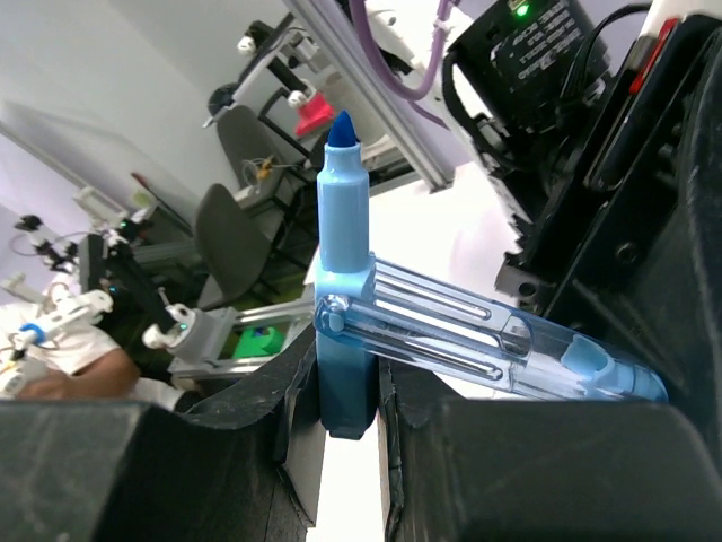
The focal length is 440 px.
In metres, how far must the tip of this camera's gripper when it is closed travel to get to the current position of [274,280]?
2.573

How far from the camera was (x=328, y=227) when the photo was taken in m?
0.093

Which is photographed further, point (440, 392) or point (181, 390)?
point (181, 390)

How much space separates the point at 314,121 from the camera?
138.2cm

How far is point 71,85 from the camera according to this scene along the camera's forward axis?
219.6cm

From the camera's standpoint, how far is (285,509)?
0.290ft

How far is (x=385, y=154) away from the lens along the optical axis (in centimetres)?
105.3

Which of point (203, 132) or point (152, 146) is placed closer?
point (152, 146)

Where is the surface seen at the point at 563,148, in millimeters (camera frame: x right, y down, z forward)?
(88, -55, 202)

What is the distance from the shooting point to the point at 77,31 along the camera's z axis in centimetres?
216.8

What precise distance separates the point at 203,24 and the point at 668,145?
2.614 metres

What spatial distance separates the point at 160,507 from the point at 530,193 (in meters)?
0.250

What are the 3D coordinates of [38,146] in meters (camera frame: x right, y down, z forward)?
(-1.901, -0.696, 2.506)

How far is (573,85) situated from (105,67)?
2.726 m

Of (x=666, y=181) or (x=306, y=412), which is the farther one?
(x=666, y=181)

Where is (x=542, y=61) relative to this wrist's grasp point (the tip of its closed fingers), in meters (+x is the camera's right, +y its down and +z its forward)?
(0.079, -0.107, 0.037)

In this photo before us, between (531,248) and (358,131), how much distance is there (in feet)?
3.312

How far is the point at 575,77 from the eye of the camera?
0.596 feet

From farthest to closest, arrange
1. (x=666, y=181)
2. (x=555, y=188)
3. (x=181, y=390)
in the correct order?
(x=181, y=390), (x=555, y=188), (x=666, y=181)

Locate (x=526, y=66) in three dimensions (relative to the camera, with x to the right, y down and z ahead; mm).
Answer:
(67, -86, 188)

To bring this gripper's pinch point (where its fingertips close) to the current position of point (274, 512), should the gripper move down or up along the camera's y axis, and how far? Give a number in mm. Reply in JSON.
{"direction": "down", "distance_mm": 25}

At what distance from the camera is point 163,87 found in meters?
2.481

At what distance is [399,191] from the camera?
90.6 centimetres

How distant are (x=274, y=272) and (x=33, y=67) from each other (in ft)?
5.152

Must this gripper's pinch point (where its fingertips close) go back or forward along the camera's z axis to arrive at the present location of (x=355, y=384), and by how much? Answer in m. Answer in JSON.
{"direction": "back", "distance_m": 0.044}

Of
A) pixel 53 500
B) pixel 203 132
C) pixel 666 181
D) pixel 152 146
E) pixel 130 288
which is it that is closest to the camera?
pixel 53 500

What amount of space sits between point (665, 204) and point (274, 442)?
12.4 cm
